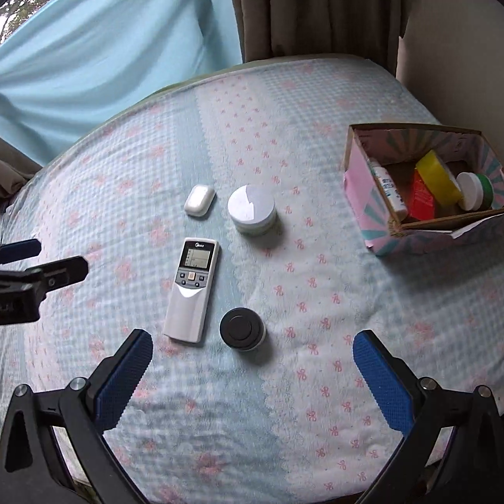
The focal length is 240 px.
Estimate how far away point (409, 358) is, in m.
0.26
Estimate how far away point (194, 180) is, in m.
0.42
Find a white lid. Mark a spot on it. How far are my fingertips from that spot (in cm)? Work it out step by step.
Where the fingertips would meet: pixel (253, 331), depth ≈ 12.9 cm
White lid: pixel (251, 203), depth ≈ 33.7 cm
Ahead = object depth − fingertip depth = 33.7 − 12.9 = 20.8 cm
Right of the fingertips ≈ -0.1 cm
Down from the fingertips ≈ -12.6 cm
Straight-line distance = √(ahead² + right² + down²) = √(20.8² + (-0.1)² + (-12.6)²) = 24.3 cm
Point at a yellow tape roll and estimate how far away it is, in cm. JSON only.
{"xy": [441, 182], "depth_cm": 25.8}
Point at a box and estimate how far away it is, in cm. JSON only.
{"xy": [398, 145], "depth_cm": 30.4}
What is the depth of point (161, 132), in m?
0.49
